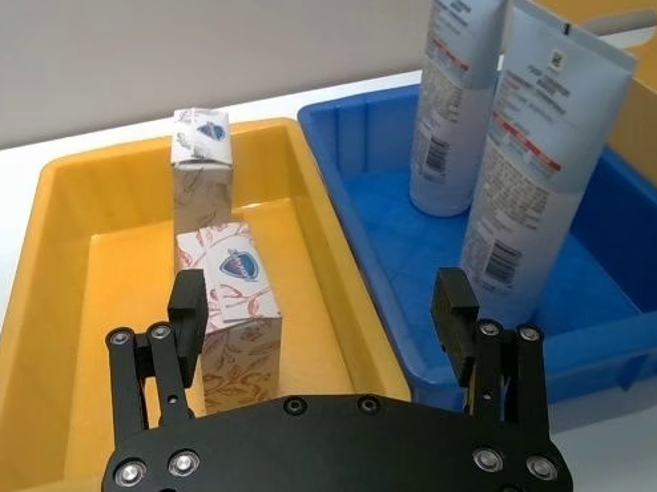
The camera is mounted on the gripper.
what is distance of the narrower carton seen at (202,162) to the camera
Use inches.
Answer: 9.5
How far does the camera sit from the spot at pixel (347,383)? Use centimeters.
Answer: 28.9
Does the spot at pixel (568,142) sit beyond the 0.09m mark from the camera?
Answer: yes
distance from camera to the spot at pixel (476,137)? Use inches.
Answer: 12.7
